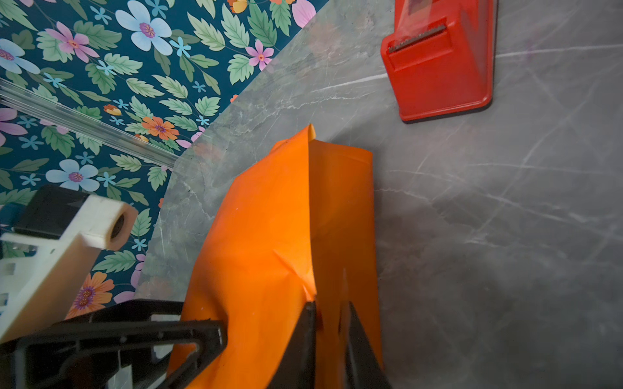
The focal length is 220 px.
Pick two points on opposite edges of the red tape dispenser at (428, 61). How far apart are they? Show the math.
Physical size ≈ 7.2 cm
Edge pixels: (383, 61), (494, 61)
Size in pixels = 494 - 383 = 111 px
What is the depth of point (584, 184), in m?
0.107
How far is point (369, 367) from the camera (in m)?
0.066
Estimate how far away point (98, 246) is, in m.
0.140
